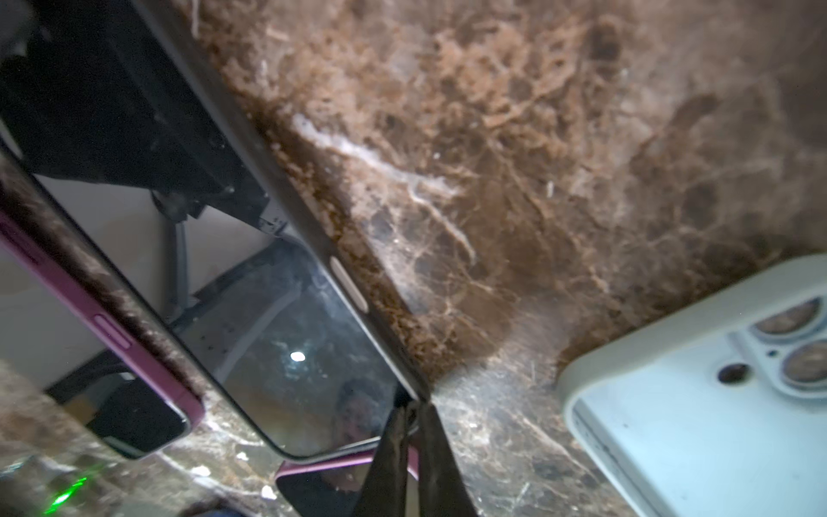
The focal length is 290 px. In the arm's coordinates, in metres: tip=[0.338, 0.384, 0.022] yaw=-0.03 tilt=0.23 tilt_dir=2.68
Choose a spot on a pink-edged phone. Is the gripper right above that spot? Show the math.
Pink-edged phone: pixel (320, 487)
Where the gripper would land: (417, 394)
Error right in the image: about -0.040 m
Error up in the image: about -0.047 m
Image right, in the arm's axes = (cos(yaw), sin(yaw)) = (cos(-0.03), sin(-0.03)) = (1.000, -0.030)
Image up, in the arm's axes = (-sin(yaw), cos(yaw)) = (0.030, 1.000)
Move = error right * image right + error up * image up = -0.040 * (1.000, -0.030) + (-0.047) * (0.030, 1.000) = (-0.041, -0.046) m
Goal = tip + move = (0.338, 0.384) + (-0.041, -0.046) = (0.297, 0.338) m
Distance to move = sqrt((-0.041)^2 + (-0.046)^2) = 0.062 m
Lined up (within 0.02 m)? 0.062 >= 0.02, so no
